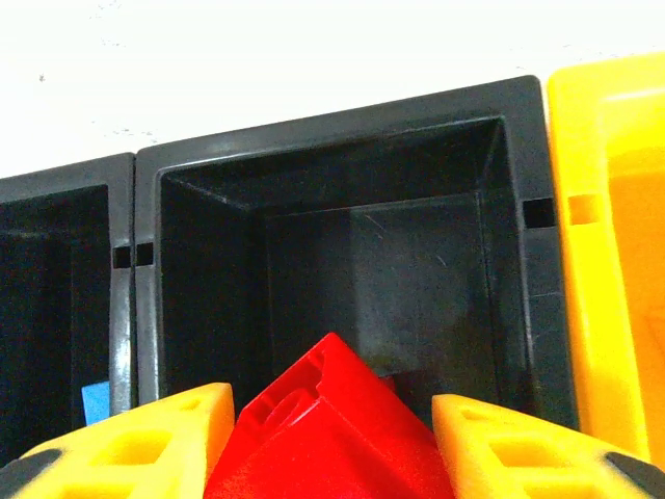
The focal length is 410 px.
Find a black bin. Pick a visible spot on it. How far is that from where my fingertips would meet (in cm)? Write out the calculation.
Where the fingertips would meet: at (334, 410), depth: about 9.3 cm
Black bin: at (391, 226), depth: about 18.2 cm
Ahead = object depth - fingertip depth = 18.2 - 9.3 = 8.9 cm
Right of the fingertips: about 2.6 cm
Down from the fingertips: about -4.8 cm
Straight-line distance = sqrt(ahead^2 + right^2 + down^2) = sqrt(8.9^2 + 2.6^2 + (-4.8)^2) = 10.4 cm
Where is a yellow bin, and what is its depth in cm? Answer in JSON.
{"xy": [606, 104], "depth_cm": 9.6}
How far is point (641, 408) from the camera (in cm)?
8.8
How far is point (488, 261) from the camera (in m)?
0.16
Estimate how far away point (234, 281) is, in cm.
16.5
